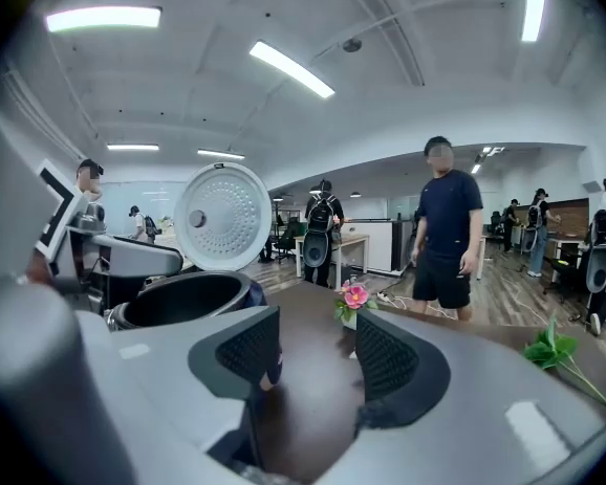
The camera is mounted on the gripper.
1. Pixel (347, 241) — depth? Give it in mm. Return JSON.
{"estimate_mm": 2343}
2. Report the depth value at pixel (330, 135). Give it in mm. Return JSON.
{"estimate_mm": 2996}
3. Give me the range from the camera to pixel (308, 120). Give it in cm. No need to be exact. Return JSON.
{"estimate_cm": 331}
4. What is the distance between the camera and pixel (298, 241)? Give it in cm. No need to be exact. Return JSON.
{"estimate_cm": 277}
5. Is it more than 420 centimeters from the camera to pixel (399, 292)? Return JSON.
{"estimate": false}
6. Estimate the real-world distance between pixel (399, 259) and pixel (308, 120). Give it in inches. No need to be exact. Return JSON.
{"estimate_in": 148}
